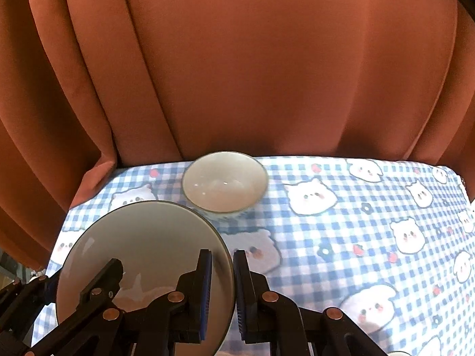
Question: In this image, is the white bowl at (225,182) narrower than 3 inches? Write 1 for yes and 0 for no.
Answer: 0

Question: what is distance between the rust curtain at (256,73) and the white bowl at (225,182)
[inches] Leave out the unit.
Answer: 7.4

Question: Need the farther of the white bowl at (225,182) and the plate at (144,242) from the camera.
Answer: white bowl

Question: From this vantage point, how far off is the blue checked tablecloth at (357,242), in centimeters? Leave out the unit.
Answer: 29.0

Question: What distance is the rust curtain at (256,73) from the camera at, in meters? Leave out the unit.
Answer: 0.276

